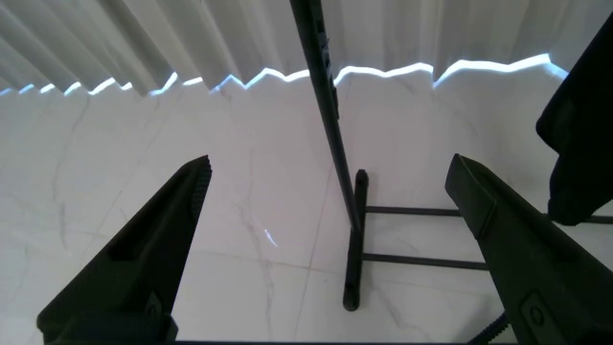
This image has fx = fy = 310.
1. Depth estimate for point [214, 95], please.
Relative to the camera, point [214, 95] sits at a depth of 4.5 feet.
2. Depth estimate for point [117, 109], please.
Relative to the camera, point [117, 109] sits at a depth of 4.8 feet.
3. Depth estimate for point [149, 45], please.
Relative to the camera, point [149, 45] sits at a depth of 4.4 feet.
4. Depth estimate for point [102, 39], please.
Relative to the camera, point [102, 39] sits at a depth of 4.2 feet.
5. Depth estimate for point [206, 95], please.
Relative to the camera, point [206, 95] sits at a depth of 4.5 feet.
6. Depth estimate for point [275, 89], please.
Relative to the camera, point [275, 89] sits at a depth of 4.2 feet.
